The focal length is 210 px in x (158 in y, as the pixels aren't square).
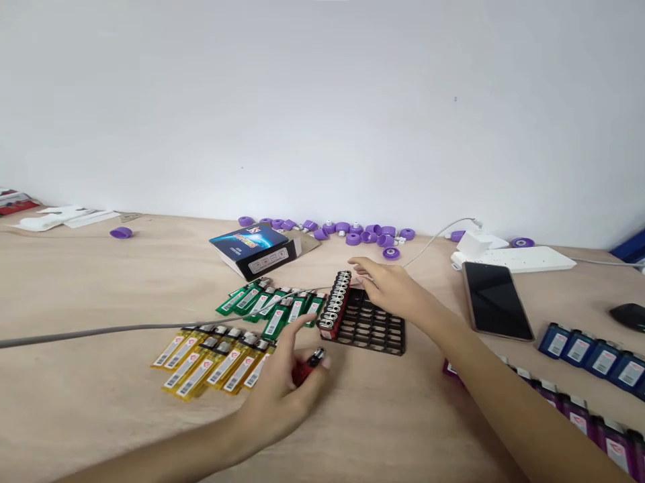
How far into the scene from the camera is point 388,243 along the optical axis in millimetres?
490

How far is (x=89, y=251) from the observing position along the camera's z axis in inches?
22.16

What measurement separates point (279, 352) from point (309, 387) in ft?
0.170

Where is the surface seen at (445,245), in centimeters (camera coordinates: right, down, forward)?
(30.9, 1.3, 50.5)

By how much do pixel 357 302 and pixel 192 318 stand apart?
286 millimetres

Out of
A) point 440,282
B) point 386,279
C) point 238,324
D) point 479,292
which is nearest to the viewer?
point 386,279

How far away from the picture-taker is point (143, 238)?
61.3 cm

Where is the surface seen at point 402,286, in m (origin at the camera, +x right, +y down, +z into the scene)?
(0.101, 0.074, 0.257)

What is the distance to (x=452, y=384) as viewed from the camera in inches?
10.17

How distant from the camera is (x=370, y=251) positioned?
495 millimetres

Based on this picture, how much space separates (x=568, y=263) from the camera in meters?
0.407

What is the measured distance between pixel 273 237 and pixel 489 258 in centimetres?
46.0

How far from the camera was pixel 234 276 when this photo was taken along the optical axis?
461 mm

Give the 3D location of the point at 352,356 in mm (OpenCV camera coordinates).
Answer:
(43, 215, 293)

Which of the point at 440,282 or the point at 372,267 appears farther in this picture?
the point at 440,282

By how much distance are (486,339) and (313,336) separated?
0.840ft

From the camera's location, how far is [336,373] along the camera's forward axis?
0.278 meters

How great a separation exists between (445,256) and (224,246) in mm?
482

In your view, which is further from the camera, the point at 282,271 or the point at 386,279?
the point at 282,271

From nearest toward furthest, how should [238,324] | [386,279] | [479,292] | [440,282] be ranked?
[386,279], [238,324], [440,282], [479,292]

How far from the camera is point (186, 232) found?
2.097 feet

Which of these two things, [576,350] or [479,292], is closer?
[576,350]

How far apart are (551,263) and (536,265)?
0.035 m
